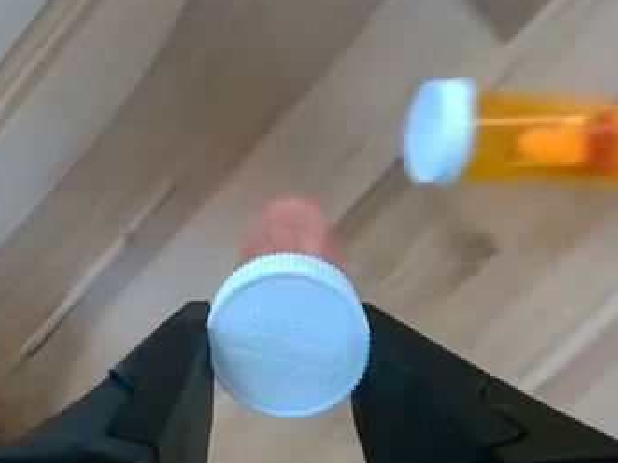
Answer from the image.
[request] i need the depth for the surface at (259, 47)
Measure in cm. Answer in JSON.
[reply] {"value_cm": 15.9}
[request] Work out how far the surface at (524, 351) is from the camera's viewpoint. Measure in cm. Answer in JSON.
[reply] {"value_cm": 19.6}
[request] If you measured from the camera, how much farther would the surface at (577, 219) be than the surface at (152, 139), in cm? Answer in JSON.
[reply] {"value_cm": 2.4}
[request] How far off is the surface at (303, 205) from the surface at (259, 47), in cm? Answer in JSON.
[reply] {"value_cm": 4.7}
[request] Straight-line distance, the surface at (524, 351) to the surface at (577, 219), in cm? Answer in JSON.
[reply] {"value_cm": 4.5}
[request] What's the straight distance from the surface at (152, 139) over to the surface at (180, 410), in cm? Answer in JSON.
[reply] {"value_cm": 11.2}
